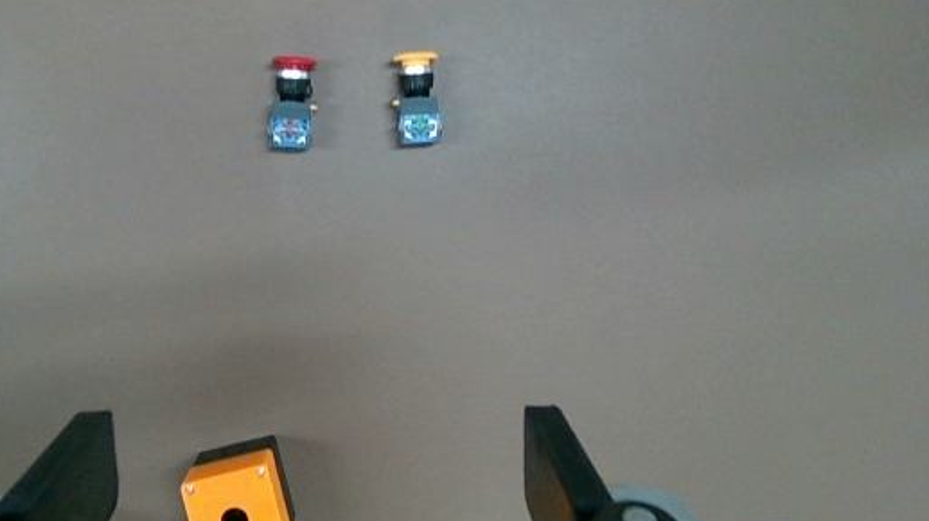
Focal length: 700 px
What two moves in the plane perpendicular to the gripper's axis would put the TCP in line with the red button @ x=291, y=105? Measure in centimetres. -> It's 4.7 centimetres to the left and 6.3 centimetres up.
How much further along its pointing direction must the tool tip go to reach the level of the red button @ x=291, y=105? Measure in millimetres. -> 429 millimetres forward.
